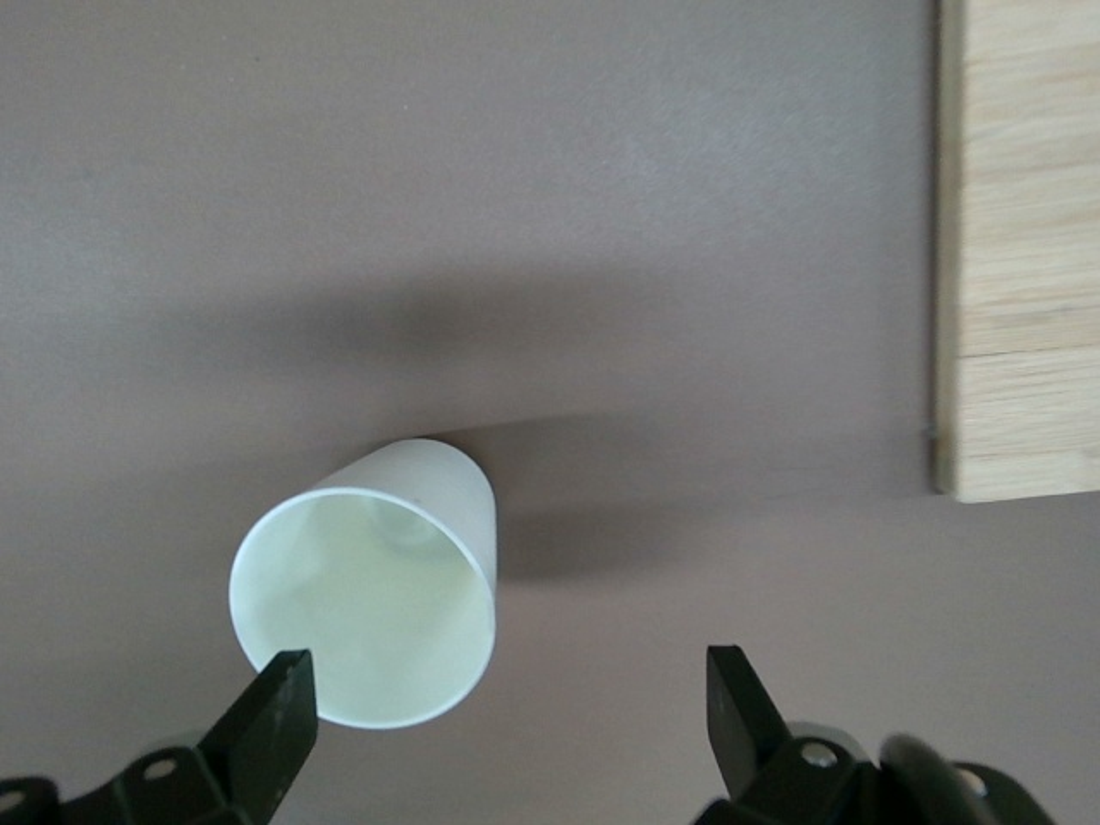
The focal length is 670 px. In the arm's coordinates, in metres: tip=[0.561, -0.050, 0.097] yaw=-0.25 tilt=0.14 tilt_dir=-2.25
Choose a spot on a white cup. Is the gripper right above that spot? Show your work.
White cup: pixel (368, 571)
Where the gripper would land: (538, 504)
Gap right in the picture ≈ -0.062 m
Gap up in the picture ≈ -0.017 m
Picture right, in the arm's axes = (cos(yaw), sin(yaw)) = (cos(-0.25), sin(-0.25)) = (0.969, -0.247)
Picture up, in the arm's axes = (-sin(yaw), cos(yaw)) = (0.247, 0.969)
Move = gap right × picture right + gap up × picture up = -0.062 × (0.969, -0.247) + (-0.017) × (0.247, 0.969) = (-0.064, -0.001) m
Goal = tip + move = (0.561, -0.050) + (-0.064, -0.001) = (0.497, -0.051) m
Distance to move = √((-0.064)² + (-0.001)²) = 0.064 m
Lined up (within 0.02 m)? 0.064 ≥ 0.02, so no
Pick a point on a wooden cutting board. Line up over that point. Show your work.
Wooden cutting board: pixel (1018, 279)
Where the gripper would land: (538, 504)
Gap right in the picture ≈ 0.163 m
Gap up in the picture ≈ 0.086 m
Picture right, in the arm's axes = (cos(yaw), sin(yaw)) = (cos(-0.25), sin(-0.25)) = (0.969, -0.247)
Picture up, in the arm's axes = (-sin(yaw), cos(yaw)) = (0.247, 0.969)
Move = gap right × picture right + gap up × picture up = 0.163 × (0.969, -0.247) + 0.086 × (0.247, 0.969) = (0.179, 0.043) m
Goal = tip + move = (0.561, -0.050) + (0.179, 0.043) = (0.740, -0.007) m
Distance to move = √(0.179² + 0.043²) = 0.184 m
Lined up to begin with (within 0.02 m)? 0.184 ≥ 0.02, so no
